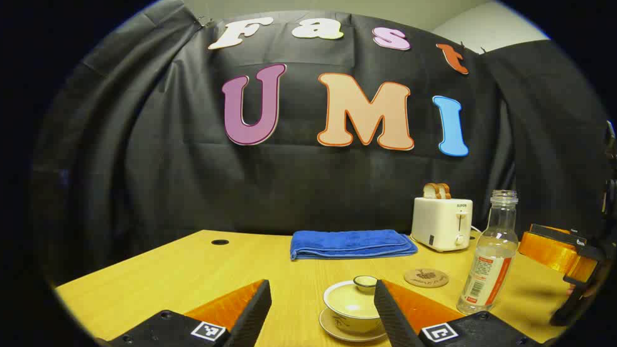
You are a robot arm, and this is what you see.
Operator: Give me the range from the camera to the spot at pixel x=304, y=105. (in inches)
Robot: 26.5 in, roughly.
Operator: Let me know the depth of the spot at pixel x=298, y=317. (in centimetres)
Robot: I'd estimate 20.4 cm.
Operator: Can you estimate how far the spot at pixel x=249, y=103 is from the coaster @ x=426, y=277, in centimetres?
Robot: 78.5 cm
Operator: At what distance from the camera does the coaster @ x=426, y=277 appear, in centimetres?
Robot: The coaster @ x=426, y=277 sits about 29.7 cm away.
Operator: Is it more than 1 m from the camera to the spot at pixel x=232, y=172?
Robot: nope
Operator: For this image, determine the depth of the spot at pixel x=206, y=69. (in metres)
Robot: It's 0.677 m away.
